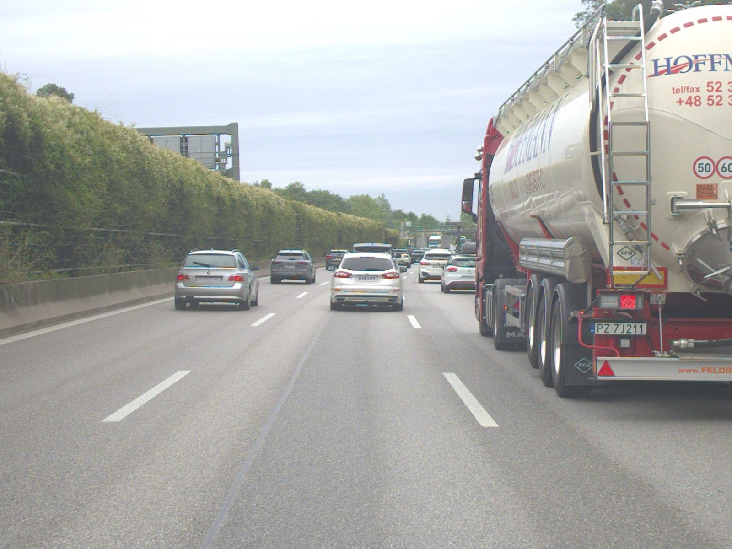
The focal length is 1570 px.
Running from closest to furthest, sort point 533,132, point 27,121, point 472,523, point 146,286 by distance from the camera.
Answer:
1. point 472,523
2. point 533,132
3. point 27,121
4. point 146,286

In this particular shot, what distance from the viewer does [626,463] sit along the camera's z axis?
36.7 feet

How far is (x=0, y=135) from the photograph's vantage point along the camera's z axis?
2787 cm

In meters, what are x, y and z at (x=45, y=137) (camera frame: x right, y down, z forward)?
(-6.40, -2.71, 31.36)

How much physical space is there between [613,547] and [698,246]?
5.64 metres

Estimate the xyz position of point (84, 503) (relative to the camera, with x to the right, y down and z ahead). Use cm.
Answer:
(-168, 135, 934)

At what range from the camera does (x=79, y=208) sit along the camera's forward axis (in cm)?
3547

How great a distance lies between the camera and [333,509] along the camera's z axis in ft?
30.1

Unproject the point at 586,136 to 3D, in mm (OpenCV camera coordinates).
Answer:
(2043, -1270, 14496)

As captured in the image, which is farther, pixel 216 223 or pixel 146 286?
pixel 216 223

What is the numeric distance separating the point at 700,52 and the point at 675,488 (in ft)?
14.2

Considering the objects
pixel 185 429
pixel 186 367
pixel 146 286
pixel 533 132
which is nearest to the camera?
pixel 185 429

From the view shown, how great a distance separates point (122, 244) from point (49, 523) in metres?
32.3

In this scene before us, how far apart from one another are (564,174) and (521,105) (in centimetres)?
634

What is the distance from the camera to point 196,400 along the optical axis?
1554cm

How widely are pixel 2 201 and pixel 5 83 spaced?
231cm

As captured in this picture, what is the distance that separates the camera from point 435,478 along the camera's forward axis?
10390mm

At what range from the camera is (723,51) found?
1287cm

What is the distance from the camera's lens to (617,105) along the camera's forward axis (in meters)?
13.3

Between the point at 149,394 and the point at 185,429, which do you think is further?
the point at 149,394

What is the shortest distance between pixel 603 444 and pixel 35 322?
17745 millimetres

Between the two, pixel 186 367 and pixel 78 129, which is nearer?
pixel 186 367

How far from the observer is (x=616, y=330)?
13.0 metres
